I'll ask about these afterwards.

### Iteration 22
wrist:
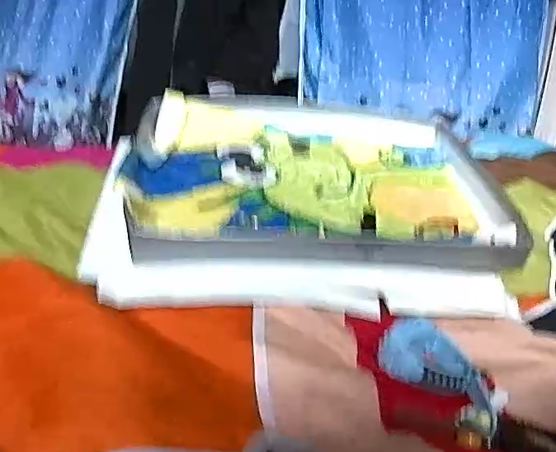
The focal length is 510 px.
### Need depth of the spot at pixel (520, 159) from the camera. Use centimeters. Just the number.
74.8

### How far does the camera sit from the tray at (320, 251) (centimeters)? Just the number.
38.6


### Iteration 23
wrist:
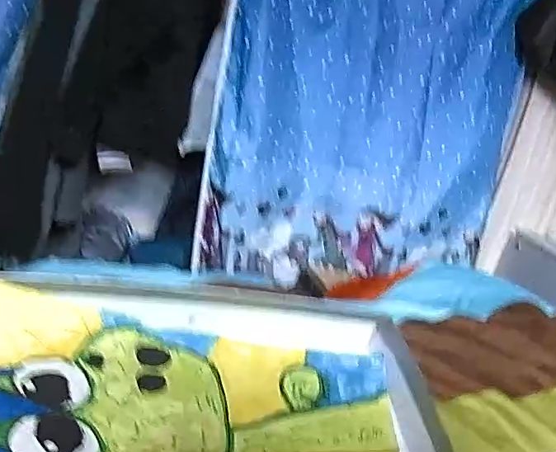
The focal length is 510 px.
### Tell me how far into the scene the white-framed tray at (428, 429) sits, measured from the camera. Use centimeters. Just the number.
31.8

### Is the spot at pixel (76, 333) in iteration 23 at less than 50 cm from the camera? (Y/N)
Y

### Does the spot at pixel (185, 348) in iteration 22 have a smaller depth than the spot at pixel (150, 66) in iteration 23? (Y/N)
Y

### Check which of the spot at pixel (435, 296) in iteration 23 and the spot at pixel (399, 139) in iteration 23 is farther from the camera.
spot at pixel (399, 139) in iteration 23

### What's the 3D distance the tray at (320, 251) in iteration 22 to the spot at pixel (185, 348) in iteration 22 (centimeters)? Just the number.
12.7

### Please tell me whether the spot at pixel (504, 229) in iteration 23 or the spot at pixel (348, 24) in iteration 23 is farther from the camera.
spot at pixel (504, 229) in iteration 23

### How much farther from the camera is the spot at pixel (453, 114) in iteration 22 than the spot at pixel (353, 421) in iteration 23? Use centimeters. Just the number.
89.5

